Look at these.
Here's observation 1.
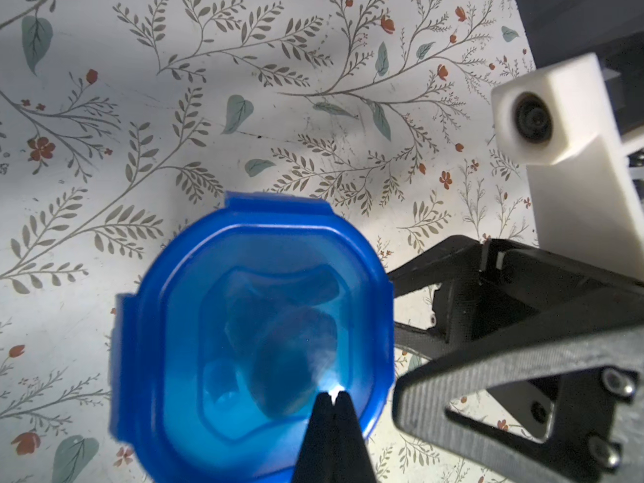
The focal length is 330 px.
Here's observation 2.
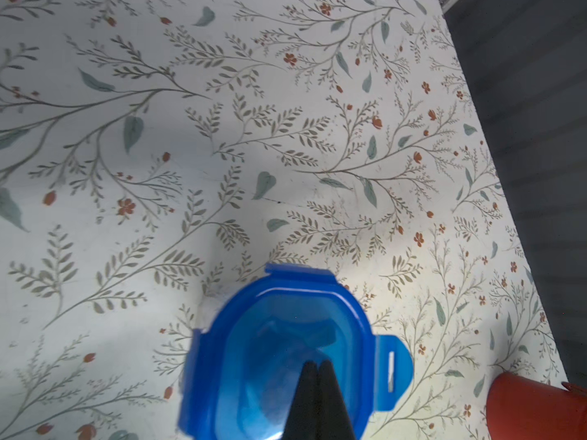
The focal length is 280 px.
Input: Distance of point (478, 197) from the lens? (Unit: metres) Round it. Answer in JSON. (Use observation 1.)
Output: {"value_m": 0.34}
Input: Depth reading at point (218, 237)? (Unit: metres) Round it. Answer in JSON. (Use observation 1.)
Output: {"value_m": 0.09}
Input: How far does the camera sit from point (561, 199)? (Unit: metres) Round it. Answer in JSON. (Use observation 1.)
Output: {"value_m": 0.12}
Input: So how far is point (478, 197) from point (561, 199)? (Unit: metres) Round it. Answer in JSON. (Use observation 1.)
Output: {"value_m": 0.24}
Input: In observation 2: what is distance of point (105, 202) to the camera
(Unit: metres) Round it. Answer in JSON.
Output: {"value_m": 0.23}
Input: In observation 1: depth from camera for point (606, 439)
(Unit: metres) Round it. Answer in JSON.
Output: {"value_m": 0.09}
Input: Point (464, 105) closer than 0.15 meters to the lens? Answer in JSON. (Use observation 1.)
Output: {"value": false}
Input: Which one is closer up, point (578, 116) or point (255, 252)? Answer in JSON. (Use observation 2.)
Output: {"value": "point (255, 252)"}
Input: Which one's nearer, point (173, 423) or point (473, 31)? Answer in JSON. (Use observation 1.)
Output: {"value": "point (173, 423)"}
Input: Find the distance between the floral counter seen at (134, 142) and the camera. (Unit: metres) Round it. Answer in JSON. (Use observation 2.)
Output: {"value_m": 0.24}
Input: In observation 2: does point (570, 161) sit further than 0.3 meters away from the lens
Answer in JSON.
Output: {"value": true}
